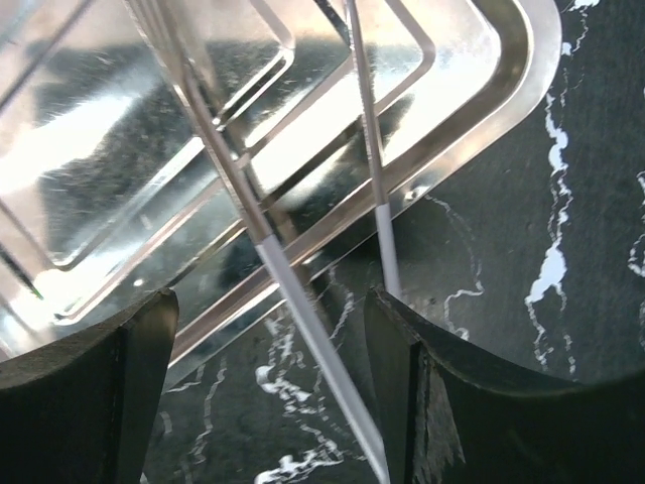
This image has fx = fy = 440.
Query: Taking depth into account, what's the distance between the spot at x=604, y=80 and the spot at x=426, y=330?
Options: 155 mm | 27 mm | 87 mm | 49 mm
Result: 155 mm
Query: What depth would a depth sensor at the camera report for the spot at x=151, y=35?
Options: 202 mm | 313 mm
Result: 202 mm
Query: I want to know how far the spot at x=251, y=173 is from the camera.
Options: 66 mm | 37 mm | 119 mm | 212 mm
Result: 212 mm
